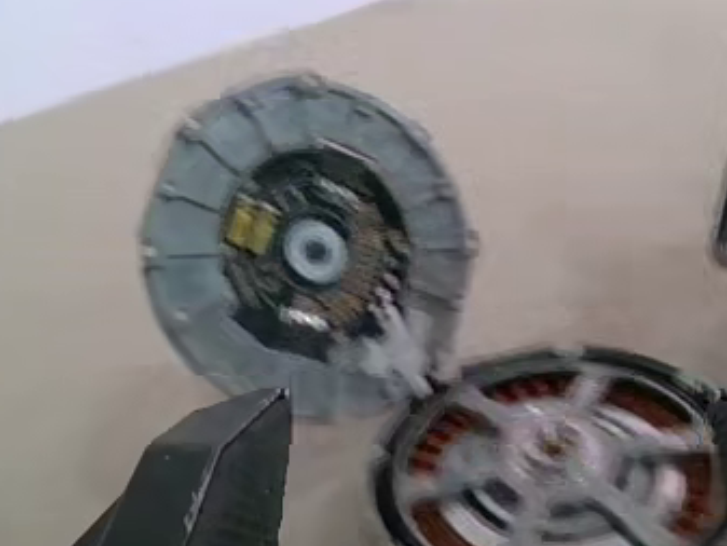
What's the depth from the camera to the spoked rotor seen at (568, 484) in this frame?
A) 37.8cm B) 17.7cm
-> B
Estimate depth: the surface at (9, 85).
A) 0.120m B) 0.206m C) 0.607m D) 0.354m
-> C
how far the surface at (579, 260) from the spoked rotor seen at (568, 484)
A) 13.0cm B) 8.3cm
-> A
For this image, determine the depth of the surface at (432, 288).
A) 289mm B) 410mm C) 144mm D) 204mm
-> D
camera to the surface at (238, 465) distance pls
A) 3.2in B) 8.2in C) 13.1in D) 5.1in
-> A
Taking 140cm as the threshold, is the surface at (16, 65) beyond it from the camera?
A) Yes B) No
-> B
